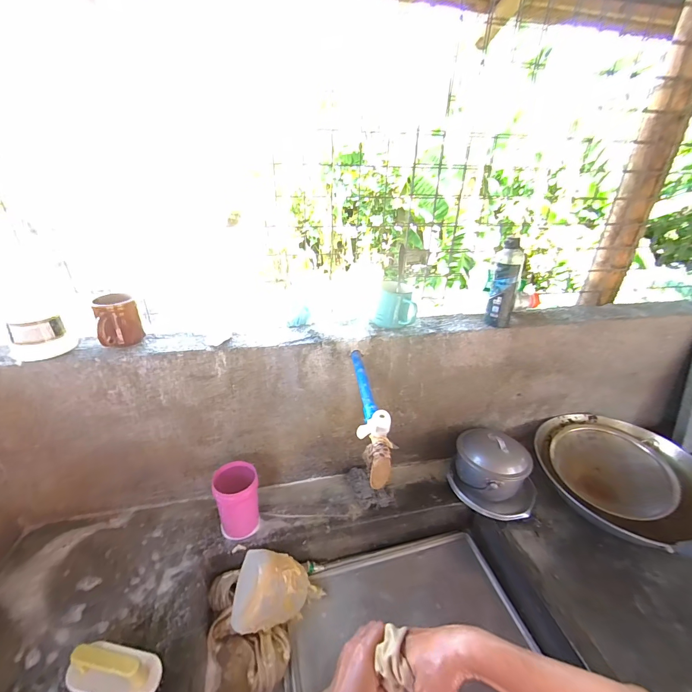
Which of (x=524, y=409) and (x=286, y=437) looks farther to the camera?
(x=524, y=409)

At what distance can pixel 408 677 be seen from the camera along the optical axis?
1.189ft

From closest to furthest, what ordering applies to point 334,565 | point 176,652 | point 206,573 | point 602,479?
point 176,652 → point 206,573 → point 334,565 → point 602,479

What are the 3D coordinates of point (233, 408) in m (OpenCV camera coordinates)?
(-0.234, 0.130, 0.715)

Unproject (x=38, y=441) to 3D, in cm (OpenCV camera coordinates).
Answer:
(-57.1, 17.6, 63.8)

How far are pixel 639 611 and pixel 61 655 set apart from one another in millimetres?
984

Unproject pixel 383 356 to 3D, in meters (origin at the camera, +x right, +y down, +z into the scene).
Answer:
(0.080, 0.023, 0.735)

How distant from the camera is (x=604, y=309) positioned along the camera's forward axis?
34.49 inches

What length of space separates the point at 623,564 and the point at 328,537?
594 millimetres

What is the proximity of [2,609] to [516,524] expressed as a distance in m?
0.997

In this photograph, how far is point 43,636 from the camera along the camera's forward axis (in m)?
0.564

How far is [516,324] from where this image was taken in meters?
0.784

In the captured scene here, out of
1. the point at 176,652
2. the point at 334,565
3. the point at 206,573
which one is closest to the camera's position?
the point at 176,652

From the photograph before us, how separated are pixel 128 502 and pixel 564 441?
109.0cm

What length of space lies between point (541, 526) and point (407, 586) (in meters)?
0.326

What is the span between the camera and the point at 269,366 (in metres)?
0.687

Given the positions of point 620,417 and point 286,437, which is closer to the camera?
point 286,437

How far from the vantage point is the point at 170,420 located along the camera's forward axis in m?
0.696

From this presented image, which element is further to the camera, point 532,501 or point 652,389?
point 652,389

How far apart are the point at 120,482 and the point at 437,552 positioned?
0.724 m

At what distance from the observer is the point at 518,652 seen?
0.332 metres

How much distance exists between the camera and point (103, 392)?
63.3 centimetres

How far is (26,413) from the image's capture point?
2.001 feet
